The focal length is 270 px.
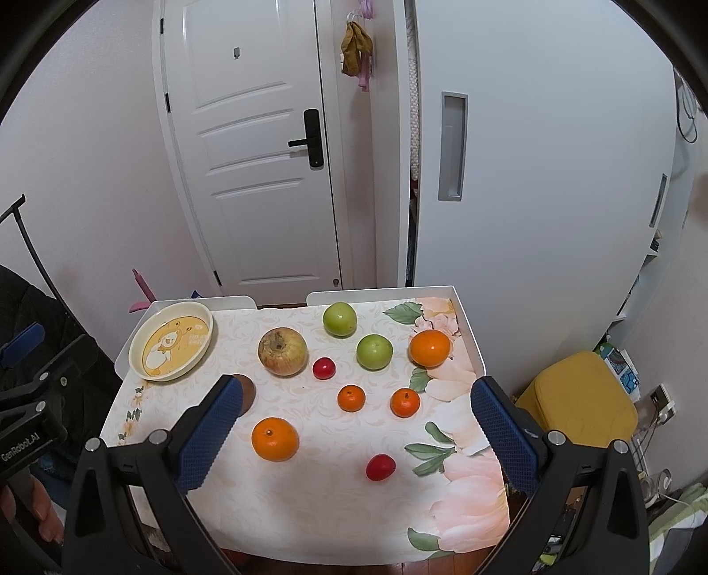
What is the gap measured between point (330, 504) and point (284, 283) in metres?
1.40

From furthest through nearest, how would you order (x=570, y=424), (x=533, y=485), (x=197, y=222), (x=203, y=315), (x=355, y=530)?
(x=197, y=222) → (x=570, y=424) → (x=203, y=315) → (x=355, y=530) → (x=533, y=485)

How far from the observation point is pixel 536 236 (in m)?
0.48

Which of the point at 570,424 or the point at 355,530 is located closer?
the point at 355,530

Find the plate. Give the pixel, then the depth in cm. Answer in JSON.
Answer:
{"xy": [173, 342], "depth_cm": 44.2}

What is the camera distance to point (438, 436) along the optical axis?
0.30 metres

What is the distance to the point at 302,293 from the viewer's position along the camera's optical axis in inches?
62.64

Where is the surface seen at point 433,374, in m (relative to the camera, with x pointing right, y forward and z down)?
(0.115, 0.375, 0.108)

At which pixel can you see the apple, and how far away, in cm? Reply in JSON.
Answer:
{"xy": [282, 352], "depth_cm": 35.9}

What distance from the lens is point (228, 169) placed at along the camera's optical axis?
108.2 centimetres

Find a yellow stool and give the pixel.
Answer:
(580, 398)

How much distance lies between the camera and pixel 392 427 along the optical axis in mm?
320

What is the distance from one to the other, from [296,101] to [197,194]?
67.8 centimetres

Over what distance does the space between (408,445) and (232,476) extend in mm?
229

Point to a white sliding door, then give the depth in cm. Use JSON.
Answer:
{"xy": [531, 155], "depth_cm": 36.7}

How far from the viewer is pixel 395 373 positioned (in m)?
0.38

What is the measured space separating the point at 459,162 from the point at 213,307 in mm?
539

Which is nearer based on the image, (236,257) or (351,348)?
(351,348)

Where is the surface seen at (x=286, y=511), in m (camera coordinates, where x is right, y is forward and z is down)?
(-0.079, 0.237, 0.243)

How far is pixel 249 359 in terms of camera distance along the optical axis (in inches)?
16.43

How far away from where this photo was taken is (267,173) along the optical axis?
3.655ft
